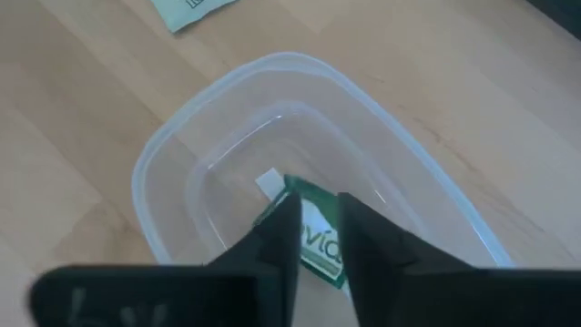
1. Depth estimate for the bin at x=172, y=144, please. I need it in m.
Roughly 0.154 m
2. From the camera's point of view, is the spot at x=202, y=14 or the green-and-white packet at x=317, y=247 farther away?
The spot at x=202, y=14
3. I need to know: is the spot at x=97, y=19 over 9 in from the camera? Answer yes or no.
No
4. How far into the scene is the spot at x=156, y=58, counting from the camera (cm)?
Roughly 16.3 cm
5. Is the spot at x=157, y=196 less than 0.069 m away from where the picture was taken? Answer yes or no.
No
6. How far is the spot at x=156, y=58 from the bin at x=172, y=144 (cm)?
Roughly 5.1 cm
